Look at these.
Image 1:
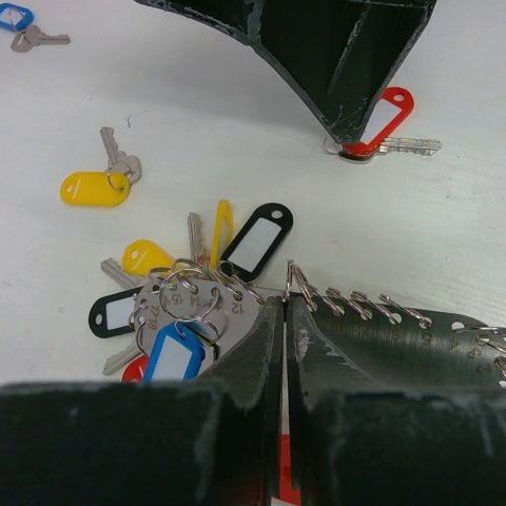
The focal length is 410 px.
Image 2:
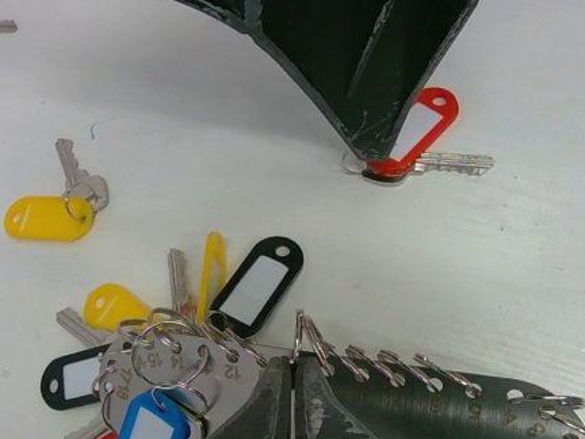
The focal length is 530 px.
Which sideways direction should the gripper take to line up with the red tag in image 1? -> right
